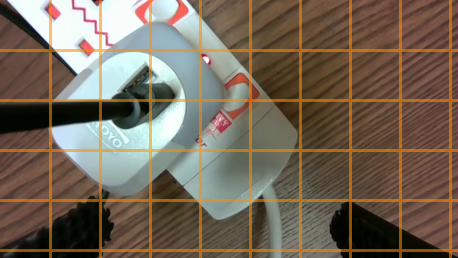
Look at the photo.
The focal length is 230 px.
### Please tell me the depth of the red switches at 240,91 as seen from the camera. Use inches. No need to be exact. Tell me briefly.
Looks like 5 inches.

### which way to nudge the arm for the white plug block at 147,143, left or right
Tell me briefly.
Left!

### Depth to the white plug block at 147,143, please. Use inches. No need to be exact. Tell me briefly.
Roughly 3 inches from the viewpoint.

